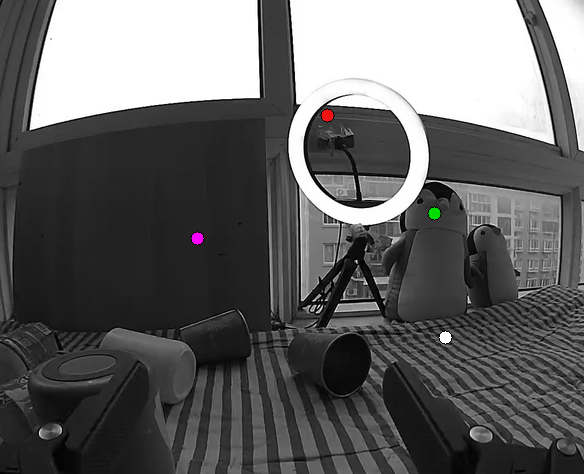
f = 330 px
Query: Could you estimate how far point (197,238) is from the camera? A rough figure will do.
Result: about 57 cm
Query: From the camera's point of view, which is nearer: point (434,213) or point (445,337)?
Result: point (445,337)
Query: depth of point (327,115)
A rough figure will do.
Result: about 62 cm
